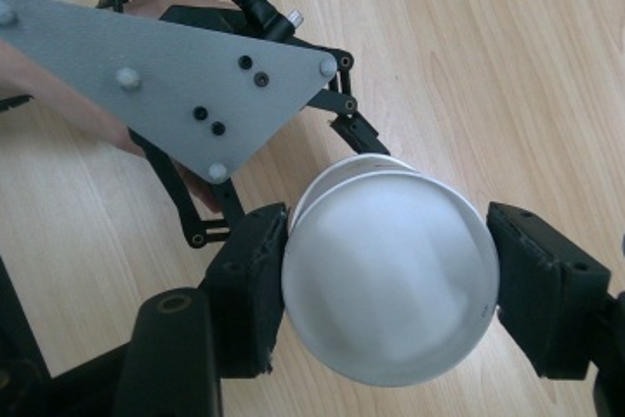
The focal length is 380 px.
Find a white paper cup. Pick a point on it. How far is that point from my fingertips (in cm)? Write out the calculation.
Where the fingertips would meet: at (383, 230), depth ≈ 11.2 cm
White paper cup: at (391, 271), depth ≈ 8.9 cm
Forward = object depth - fingertip depth = 8.9 - 11.2 = -2.3 cm
Right of the fingertips ≈ 0.0 cm
Down from the fingertips ≈ 0.8 cm
Total distance = sqrt(forward^2 + right^2 + down^2) = sqrt((-2.3)^2 + 0.0^2 + 0.8^2) = 2.4 cm
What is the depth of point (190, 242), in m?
0.188
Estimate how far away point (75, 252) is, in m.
0.302
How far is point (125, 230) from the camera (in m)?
0.305
